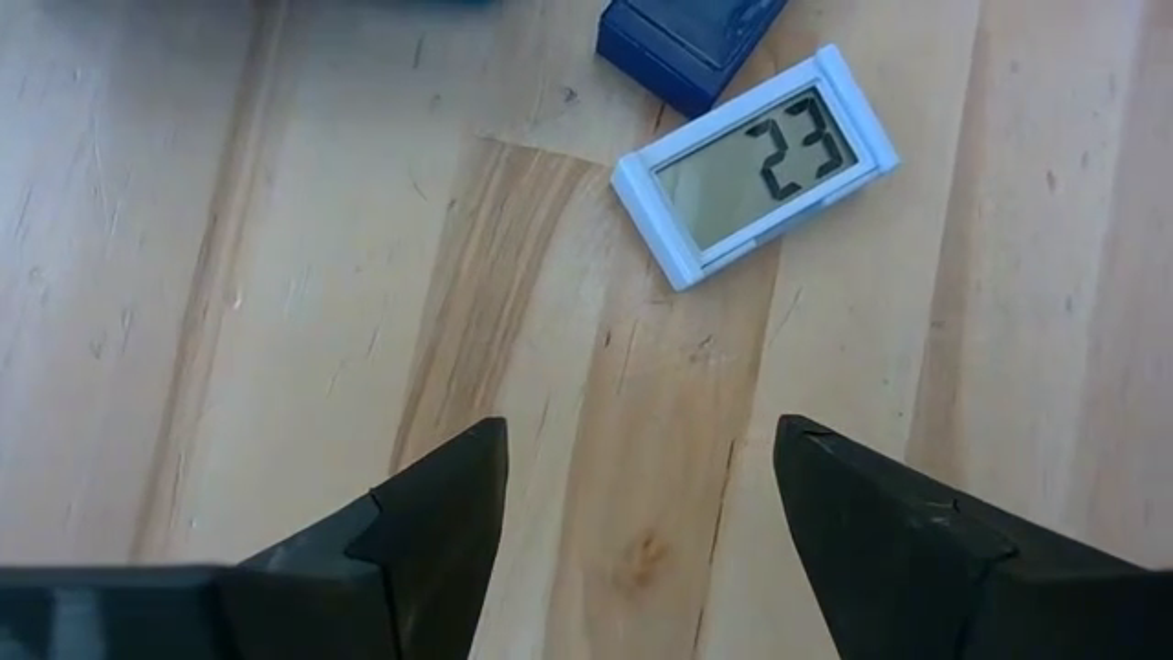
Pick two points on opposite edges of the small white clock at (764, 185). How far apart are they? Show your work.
Real size ≈ 3.4 cm
Opposite edges: (719, 106), (789, 229)
Apparent size = √((789 − 719)² + (229 − 106)²) = 142 px
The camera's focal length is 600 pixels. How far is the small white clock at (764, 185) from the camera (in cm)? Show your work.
Distance from the camera = focal length × real size ÷ apparent size = 600 × 3.4 ÷ 142 = 14.4 cm
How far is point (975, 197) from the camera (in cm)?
16.2
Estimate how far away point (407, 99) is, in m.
0.151
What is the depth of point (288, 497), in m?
0.145
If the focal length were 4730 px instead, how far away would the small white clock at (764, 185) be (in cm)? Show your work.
Distance from the camera = focal length × real size ÷ apparent size = 4730 × 3.4 ÷ 142 = 113.3 cm
